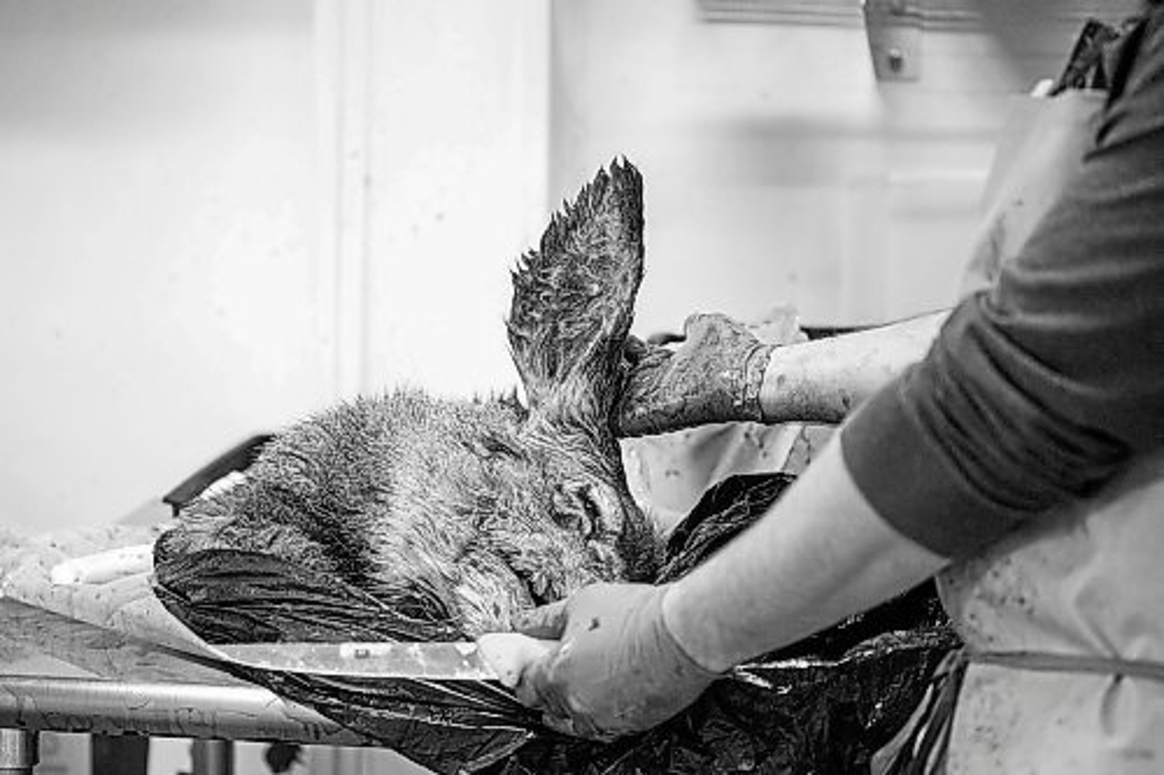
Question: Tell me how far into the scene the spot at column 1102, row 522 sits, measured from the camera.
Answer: around 1.41 meters

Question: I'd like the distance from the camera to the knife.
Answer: around 1.67 meters

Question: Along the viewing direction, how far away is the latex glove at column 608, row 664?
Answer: around 1.55 meters

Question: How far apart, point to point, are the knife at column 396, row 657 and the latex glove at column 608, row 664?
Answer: around 0.19 meters

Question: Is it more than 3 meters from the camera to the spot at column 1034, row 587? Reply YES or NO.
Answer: NO

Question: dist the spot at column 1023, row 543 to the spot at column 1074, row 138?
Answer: around 0.24 meters

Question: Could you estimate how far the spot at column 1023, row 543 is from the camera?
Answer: around 1.45 meters

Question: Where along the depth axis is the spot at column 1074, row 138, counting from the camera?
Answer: around 1.45 meters

